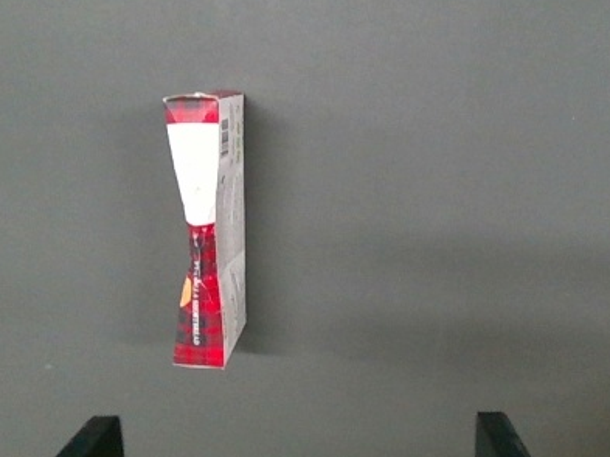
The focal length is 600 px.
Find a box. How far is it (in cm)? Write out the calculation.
Location: (202, 118)
Opposite edges: (203, 94), (207, 366)
Span in the image = sqrt((207 - 203)^2 + (366 - 94)^2) = 272 px
Actual span: about 20.8 cm
Depth = focal length * actual span / span in the image = 600 * 20.8 / 272 = 45.9 cm
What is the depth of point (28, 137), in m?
0.54
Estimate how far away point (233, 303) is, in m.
0.52
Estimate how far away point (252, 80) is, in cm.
52.0
